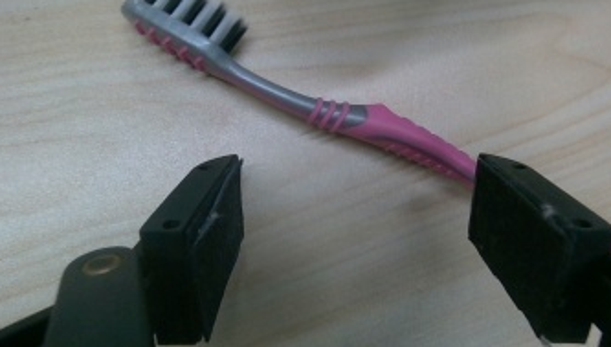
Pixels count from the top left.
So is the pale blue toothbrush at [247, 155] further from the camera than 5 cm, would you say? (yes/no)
The camera can't see the pale blue toothbrush from here.

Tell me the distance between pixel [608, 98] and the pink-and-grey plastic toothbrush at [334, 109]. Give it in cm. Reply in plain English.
The vector from pixel [608, 98] to the pink-and-grey plastic toothbrush at [334, 109] has a length of 10.1 cm.

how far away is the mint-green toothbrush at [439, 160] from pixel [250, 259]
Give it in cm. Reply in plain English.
This photo doesn't show any mint-green toothbrush.

